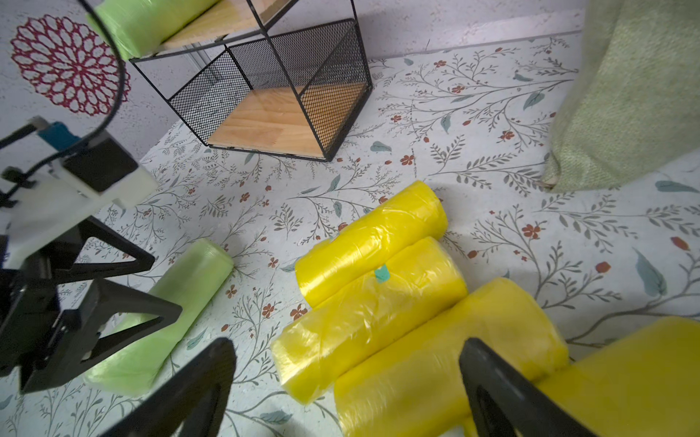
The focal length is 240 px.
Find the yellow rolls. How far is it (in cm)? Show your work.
Pixel: (371, 242)
Edges: (301, 290), (440, 202)
Size in the image = sqrt((440 - 301)^2 + (290 - 202)^2) = 165 px
True size: about 13.4 cm
Depth = focal length * true size / size in the image = 240 * 13.4 / 165 = 19.5 cm
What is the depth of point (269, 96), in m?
0.500
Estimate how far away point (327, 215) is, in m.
0.296
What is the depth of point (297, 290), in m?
0.252
